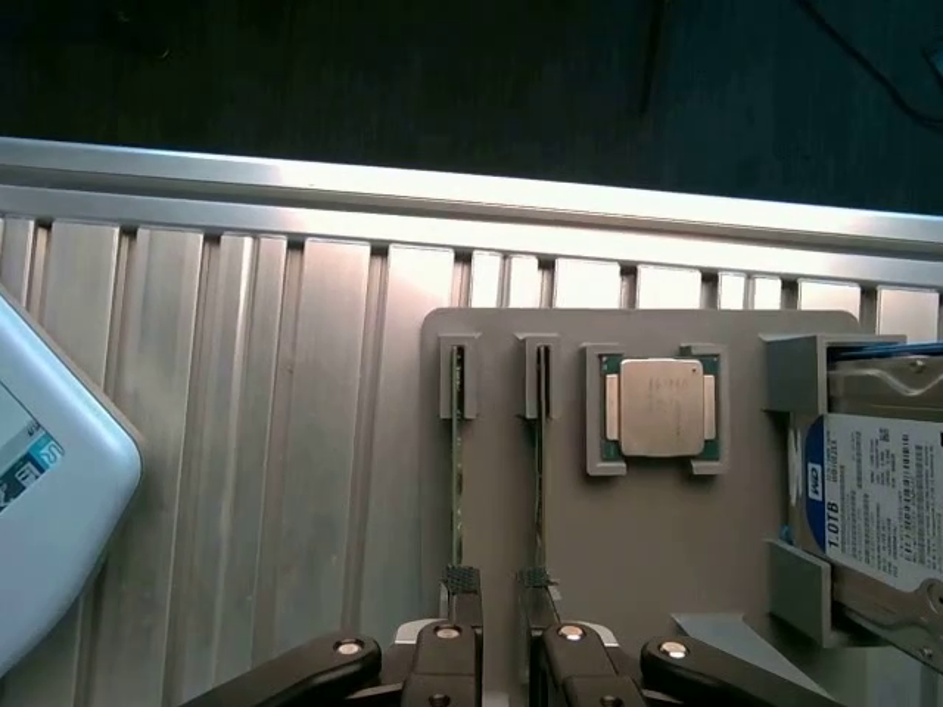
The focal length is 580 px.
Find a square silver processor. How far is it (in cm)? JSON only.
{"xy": [659, 389], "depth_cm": 25.5}
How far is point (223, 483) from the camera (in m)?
0.271
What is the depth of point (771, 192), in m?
1.173
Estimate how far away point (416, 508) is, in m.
0.270
